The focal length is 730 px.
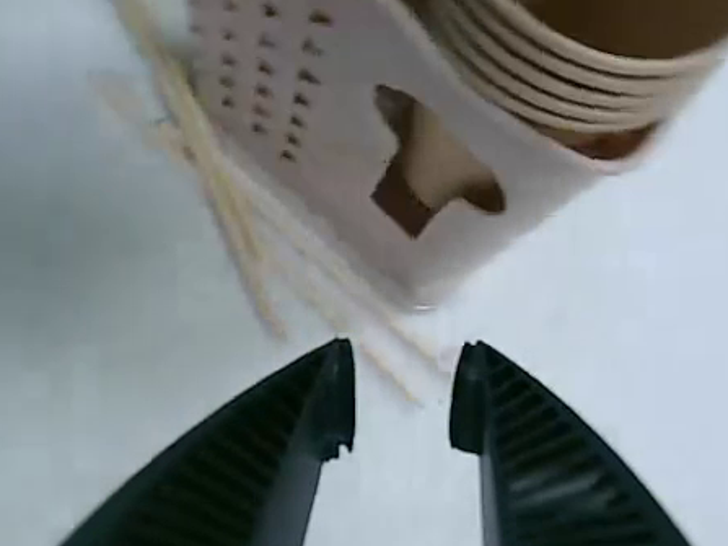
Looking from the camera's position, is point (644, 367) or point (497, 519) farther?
point (644, 367)

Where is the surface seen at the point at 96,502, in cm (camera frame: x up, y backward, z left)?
(-8.3, -27.2, 9.6)

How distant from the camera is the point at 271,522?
0.308ft

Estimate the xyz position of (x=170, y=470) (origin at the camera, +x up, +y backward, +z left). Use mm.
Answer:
(-27, -101, 26)

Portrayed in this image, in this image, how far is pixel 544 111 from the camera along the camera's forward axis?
17.4 centimetres

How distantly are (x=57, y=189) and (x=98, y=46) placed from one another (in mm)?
68

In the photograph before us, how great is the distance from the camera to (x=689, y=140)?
1.205 feet

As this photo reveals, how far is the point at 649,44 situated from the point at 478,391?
11.9cm

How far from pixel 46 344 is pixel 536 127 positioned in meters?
0.203

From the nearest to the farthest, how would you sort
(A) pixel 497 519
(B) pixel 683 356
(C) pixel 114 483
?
(A) pixel 497 519 < (C) pixel 114 483 < (B) pixel 683 356

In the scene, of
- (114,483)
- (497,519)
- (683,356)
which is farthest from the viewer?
(683,356)

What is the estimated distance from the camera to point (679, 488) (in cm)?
31.7

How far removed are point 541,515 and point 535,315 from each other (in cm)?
24.2

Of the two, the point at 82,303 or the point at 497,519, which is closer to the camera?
the point at 497,519

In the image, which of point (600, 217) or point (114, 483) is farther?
point (600, 217)

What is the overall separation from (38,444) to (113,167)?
0.366 ft

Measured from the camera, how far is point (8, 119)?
305 mm

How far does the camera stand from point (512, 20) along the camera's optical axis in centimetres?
15.5

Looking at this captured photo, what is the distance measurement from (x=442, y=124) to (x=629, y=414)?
185 mm

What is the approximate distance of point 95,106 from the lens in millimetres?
314

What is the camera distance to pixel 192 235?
0.306 m

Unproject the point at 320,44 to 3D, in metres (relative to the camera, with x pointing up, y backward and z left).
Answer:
(0.064, -0.206, 0.012)

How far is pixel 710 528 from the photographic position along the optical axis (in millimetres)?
315
